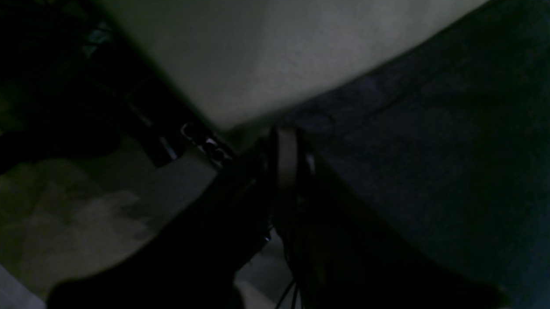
<question>How far is pixel (486, 64) from the pale table near (274, 54), in m?</question>
<answer>0.148</answer>
<question>Is pixel (385, 125) nearer the camera than pixel (12, 94), or is it the reverse?</question>
<answer>pixel (385, 125)</answer>
<question>Who's farther from the camera here, pixel (90, 186) or the pale table near (274, 54)?</question>
<answer>pixel (90, 186)</answer>
